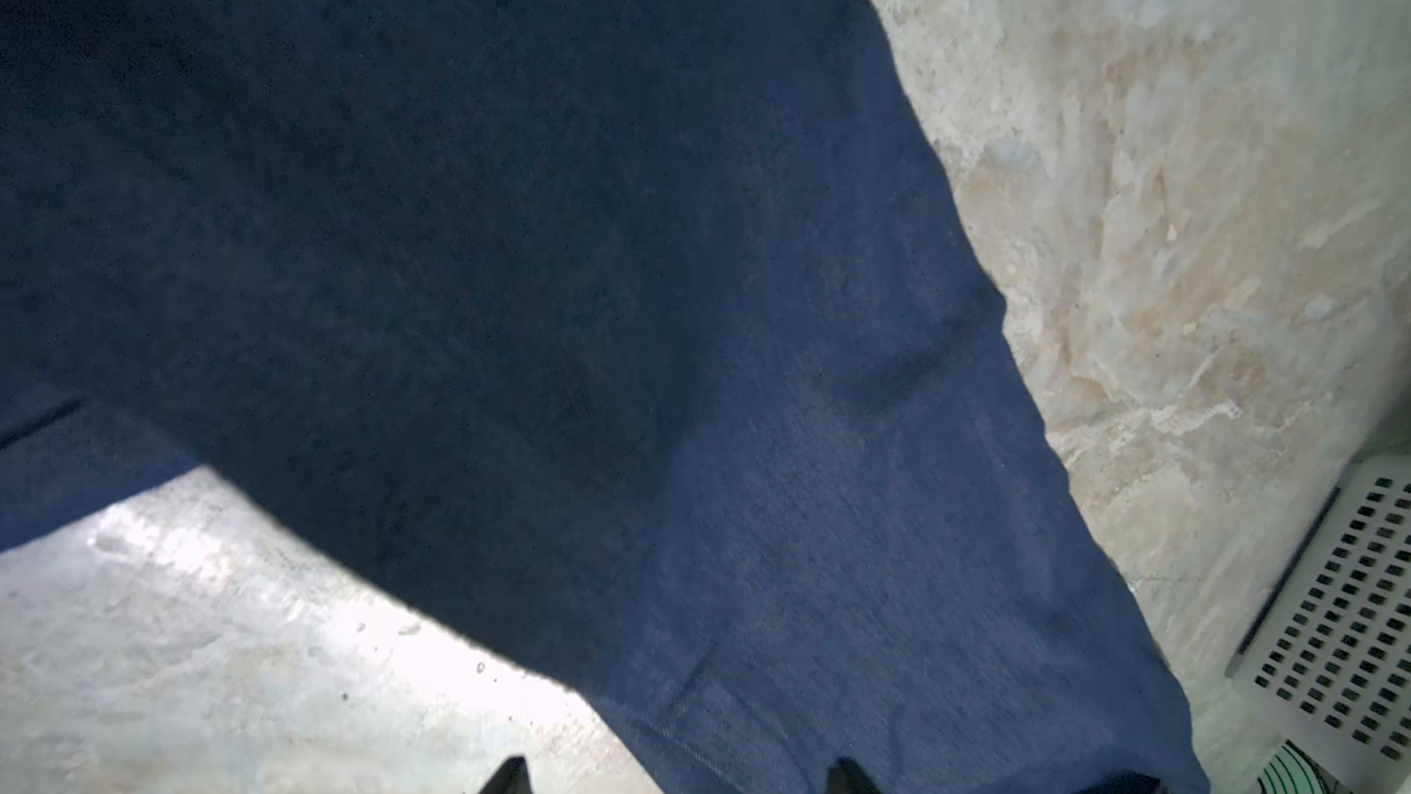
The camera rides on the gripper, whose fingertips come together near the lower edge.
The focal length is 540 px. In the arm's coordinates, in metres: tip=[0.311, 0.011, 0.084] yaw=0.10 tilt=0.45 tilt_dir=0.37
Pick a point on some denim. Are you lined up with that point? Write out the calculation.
Denim: at (520, 263)
Spot straight below the gripper: (582, 583)
Error right in the image ≈ -0.008 m
Error up in the image ≈ 0.078 m
Image right, in the arm's axes = (cos(yaw), sin(yaw)) = (cos(0.10), sin(0.10)) = (0.995, 0.100)
Image up, in the arm's axes = (-sin(yaw), cos(yaw)) = (-0.100, 0.995)
Move = error right × image right + error up × image up = -0.008 × (0.995, 0.100) + 0.078 × (-0.100, 0.995) = (-0.016, 0.077) m
New position = tip + move = (0.311, 0.011) + (-0.016, 0.077) = (0.295, 0.088) m
Distance to move = √((-0.016)² + 0.077²) = 0.079 m
Lined up (within 0.02 m)? 0.079 ≥ 0.02, so no
